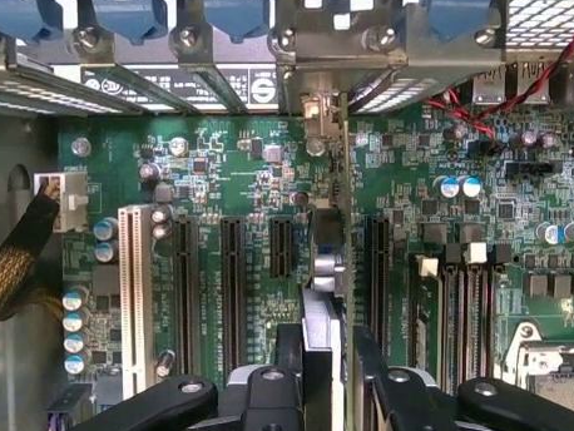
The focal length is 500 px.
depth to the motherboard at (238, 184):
212 millimetres
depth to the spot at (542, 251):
216 millimetres
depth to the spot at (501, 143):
208 millimetres
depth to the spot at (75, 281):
214 millimetres
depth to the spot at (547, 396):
221 millimetres
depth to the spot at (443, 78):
115 millimetres
